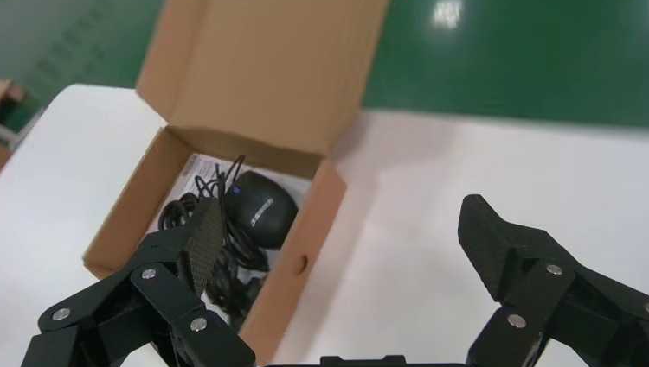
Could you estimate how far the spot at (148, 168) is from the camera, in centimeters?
It's 43.7 centimeters away.
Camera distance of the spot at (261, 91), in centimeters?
Approximately 38.3 centimeters.
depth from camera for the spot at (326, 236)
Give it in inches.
Around 13.9 inches.
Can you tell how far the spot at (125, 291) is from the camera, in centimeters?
Around 9.9 centimeters.
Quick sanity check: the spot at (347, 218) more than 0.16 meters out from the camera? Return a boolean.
true
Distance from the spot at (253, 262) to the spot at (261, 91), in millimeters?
Roughly 171 millimeters in a straight line.
